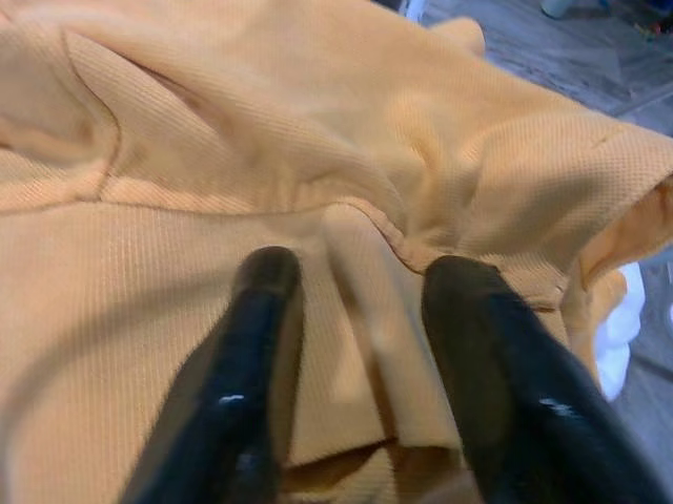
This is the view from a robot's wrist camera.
Depth reading at the surface at [155, 61], in cm?
9.6 cm.
What's the straight distance from the surface at [321, 296] over to the surface at [105, 167], in cm?
6.2 cm.
Tell me how far into the scene the surface at [432, 197] sits, measured from the camera. Report lengths in cm.
11.7 cm.
Find the distance between the surface at [221, 150] and the camera. Report lengths in cm.
10.7 cm.
Tell me the distance from the viewpoint to the surface at [105, 167]. Report lengths in cm.
10.4 cm.
is the surface at [321, 296] behind the surface at [456, 426] depth-wise
(Y/N)
Y.
Guess how far the surface at [567, 307] is from the lens. Report lengths in cm.
11.5 cm.
Measure the surface at [567, 307] to the surface at [155, 61], straight line. Report lengths in cm.
12.0 cm.
